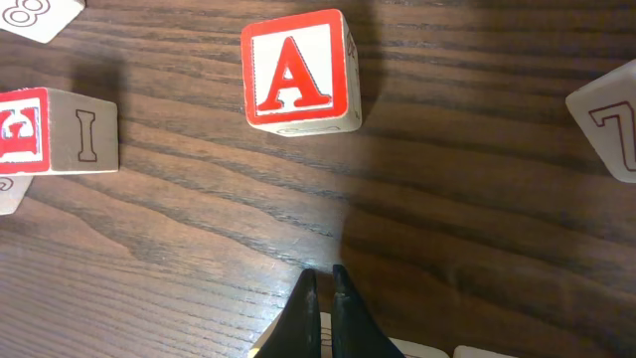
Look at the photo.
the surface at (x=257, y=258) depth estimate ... 12.4 cm
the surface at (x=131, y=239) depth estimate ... 14.0 cm
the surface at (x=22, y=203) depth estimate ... 15.7 cm
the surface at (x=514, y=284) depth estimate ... 10.1 cm
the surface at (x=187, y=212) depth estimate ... 13.2 cm
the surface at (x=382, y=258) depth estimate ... 11.2 cm
